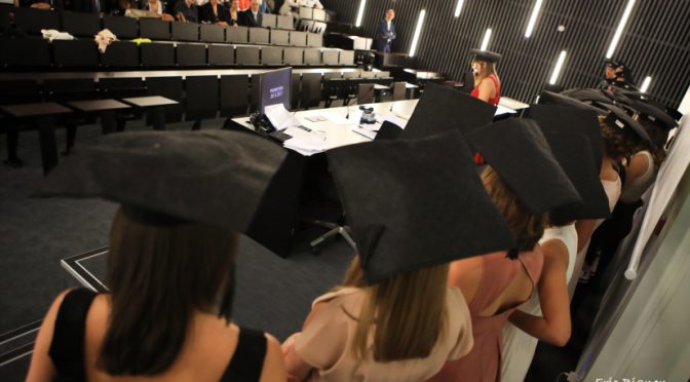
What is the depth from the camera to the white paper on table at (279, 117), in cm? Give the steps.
Edges: (263, 108), (299, 124)
Physical span across the view ≈ 35.0 cm
Span in the image = sqrt((299 - 263)^2 + (124 - 108)^2) = 39 px
Focal length ≈ 430 px
Depth = focal length * physical span / span in the image = 430 * 35.0 / 39 = 385.9 cm
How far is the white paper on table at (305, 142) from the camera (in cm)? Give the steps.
Edges: (285, 140), (327, 149)
Physical span across the view ≈ 35.9 cm
Span in the image = sqrt((327 - 285)^2 + (149 - 140)^2) = 43 px
Depth = focal length * physical span / span in the image = 430 * 35.9 / 43 = 359.0 cm
